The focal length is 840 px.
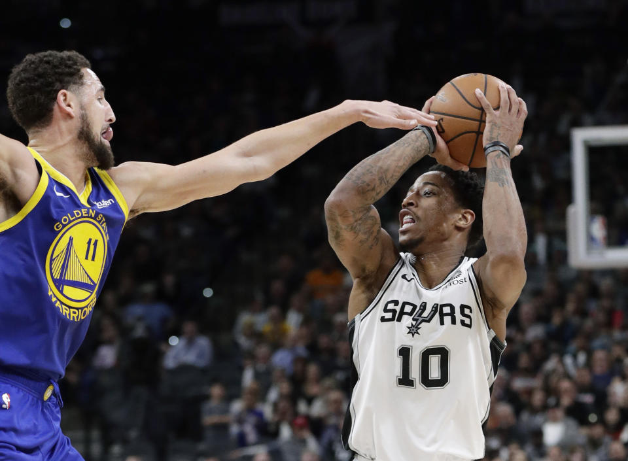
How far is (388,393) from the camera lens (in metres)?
3.73

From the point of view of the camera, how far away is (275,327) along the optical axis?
1216 centimetres

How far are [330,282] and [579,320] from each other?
375cm

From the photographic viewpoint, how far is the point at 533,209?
514 inches

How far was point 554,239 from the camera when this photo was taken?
12656mm

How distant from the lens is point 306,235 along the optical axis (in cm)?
1409

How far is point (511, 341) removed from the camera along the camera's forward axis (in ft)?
36.1

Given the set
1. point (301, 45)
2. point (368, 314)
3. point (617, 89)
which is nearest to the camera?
point (368, 314)

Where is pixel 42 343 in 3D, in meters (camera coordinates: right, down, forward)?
(-0.97, 0.40, 2.99)

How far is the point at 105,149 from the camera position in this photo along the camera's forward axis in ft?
10.9

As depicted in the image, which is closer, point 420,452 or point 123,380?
point 420,452

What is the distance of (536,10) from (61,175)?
16757 mm

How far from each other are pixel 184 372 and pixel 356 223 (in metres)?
8.18

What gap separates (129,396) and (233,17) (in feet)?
35.4

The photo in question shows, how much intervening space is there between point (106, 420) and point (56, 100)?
8.83m

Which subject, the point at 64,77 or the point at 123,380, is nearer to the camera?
the point at 64,77

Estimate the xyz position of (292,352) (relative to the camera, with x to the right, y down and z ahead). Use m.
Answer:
(-0.29, 1.68, 11.56)

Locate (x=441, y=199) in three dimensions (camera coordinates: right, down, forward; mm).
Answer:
(636, -153, 4152)

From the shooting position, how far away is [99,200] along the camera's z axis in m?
3.26

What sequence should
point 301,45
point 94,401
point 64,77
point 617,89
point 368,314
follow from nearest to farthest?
point 64,77 < point 368,314 < point 94,401 < point 617,89 < point 301,45

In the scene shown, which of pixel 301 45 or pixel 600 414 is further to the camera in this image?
pixel 301 45

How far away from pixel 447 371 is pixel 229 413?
761cm

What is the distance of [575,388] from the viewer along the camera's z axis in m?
10.0
